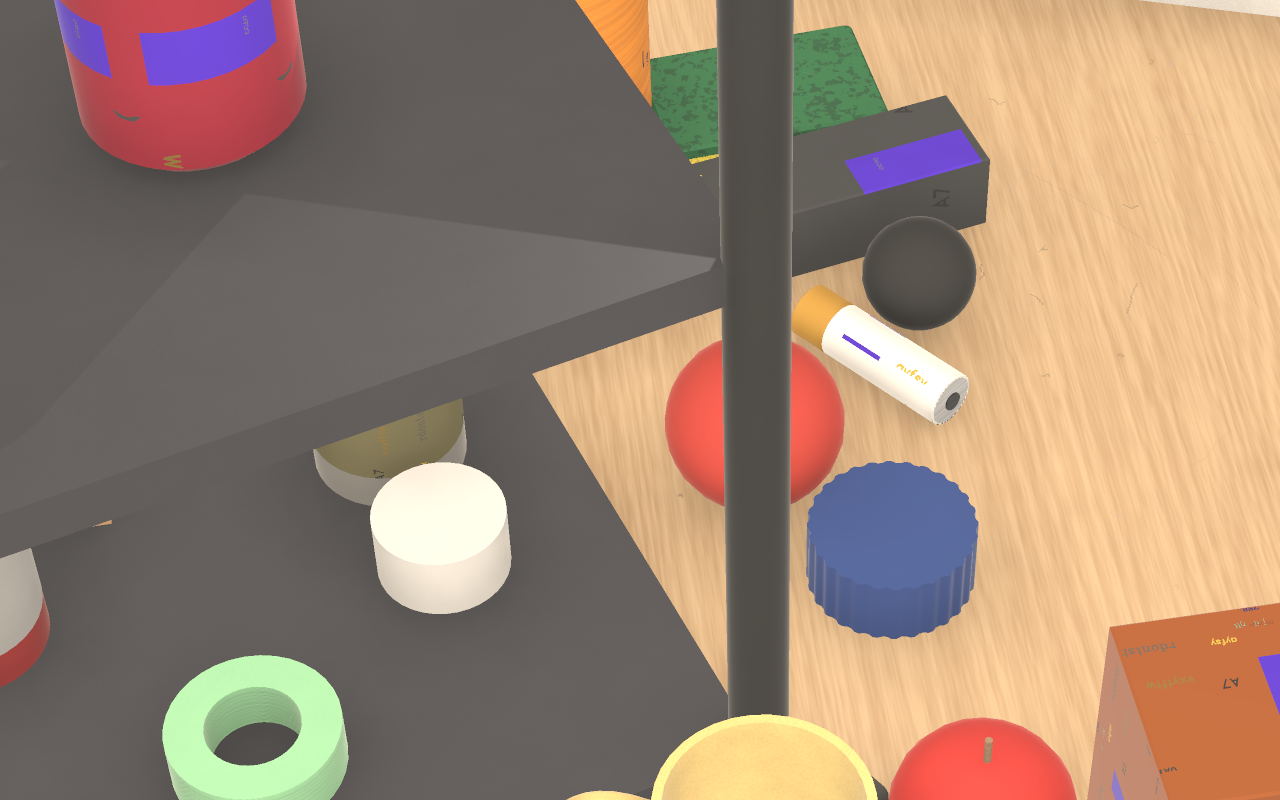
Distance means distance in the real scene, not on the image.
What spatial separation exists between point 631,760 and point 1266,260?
34.5cm

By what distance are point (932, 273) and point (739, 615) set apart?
22.7 cm

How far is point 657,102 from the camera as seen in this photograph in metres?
1.184

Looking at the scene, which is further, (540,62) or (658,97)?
(658,97)

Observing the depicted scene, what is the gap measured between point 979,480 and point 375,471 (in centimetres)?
21.8

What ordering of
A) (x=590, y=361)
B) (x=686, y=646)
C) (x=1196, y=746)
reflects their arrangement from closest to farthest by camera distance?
(x=1196, y=746) → (x=686, y=646) → (x=590, y=361)

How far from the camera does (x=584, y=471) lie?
1.069 meters

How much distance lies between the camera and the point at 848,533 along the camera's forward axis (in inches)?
40.62

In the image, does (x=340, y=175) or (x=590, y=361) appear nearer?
(x=340, y=175)

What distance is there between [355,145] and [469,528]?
0.651 ft

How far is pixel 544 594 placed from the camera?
1.031m

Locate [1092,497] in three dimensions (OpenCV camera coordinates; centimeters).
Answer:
(16.2, 3.5, 107.4)

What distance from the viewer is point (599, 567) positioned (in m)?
1.038

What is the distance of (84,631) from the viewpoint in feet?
3.366

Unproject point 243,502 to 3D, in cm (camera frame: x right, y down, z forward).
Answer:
(-14.1, 3.6, 106.4)

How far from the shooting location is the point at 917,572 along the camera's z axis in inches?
40.10

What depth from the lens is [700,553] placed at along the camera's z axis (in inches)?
41.81
